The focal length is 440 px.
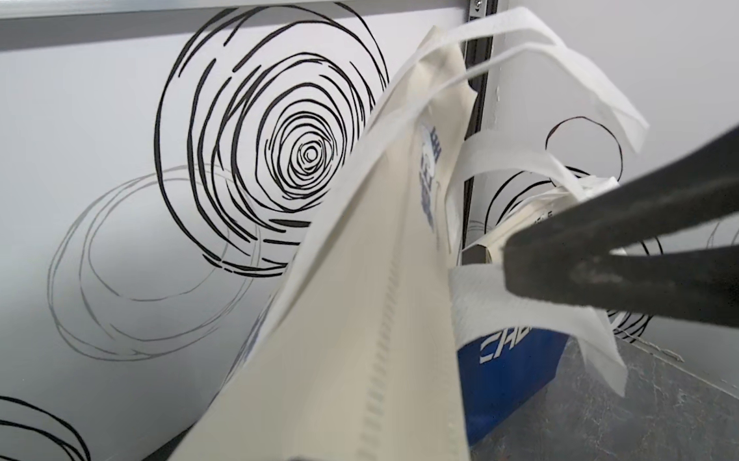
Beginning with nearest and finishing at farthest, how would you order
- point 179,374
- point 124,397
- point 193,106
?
point 193,106 → point 124,397 → point 179,374

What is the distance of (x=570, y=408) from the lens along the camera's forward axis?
0.513 metres

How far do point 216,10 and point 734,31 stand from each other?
1.803 feet

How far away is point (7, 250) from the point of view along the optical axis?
375 millimetres

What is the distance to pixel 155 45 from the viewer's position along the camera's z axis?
1.291ft

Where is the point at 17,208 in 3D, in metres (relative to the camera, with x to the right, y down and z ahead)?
(-0.264, -0.015, 0.369)

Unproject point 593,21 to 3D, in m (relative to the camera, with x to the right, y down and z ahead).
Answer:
(0.302, -0.263, 0.558)

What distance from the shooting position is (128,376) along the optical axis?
1.570ft

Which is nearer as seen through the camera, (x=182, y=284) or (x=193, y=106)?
(x=193, y=106)

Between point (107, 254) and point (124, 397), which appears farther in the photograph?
point (124, 397)

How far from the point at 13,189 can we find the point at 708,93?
700 mm

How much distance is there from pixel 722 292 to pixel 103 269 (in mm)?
467

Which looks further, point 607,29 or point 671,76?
point 607,29

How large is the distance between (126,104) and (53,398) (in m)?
0.262

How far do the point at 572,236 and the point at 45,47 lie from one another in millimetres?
399

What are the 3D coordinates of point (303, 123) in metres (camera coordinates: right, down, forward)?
(-0.073, -0.117, 0.528)

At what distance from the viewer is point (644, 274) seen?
0.082 metres

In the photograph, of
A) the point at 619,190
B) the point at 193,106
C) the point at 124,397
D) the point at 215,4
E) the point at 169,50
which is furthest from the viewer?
the point at 124,397

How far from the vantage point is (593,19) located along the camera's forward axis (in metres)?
0.556

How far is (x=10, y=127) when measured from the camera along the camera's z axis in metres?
0.349

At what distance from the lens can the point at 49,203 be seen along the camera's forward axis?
38.2cm

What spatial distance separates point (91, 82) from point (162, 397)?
12.45 inches

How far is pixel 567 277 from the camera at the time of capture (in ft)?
0.263
